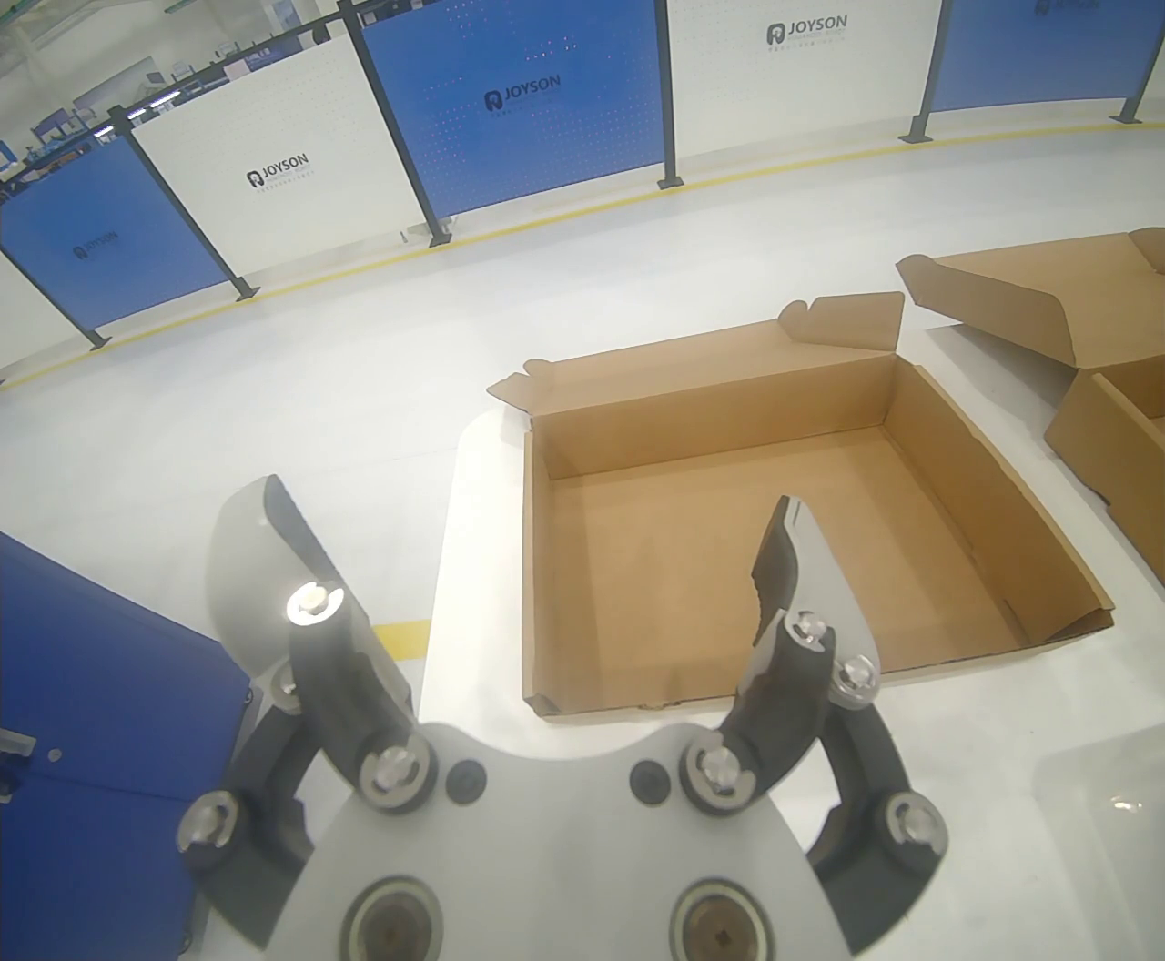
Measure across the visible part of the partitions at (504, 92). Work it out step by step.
True size ≈ 144.3 cm
Edge pixels: (395, 120), (658, 53)
Size in the image = √((658 − 395)² + (120 − 53)²) = 271 px
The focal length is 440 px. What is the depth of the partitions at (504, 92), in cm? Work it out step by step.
Depth = focal length × true size / size in the image = 440 × 144.3 / 271 = 234.3 cm
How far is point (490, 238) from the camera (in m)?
2.66
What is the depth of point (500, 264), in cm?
239.1
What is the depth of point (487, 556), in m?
0.38
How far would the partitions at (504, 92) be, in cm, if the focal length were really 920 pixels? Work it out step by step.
Depth = focal length × true size / size in the image = 920 × 144.3 / 271 = 489.9 cm
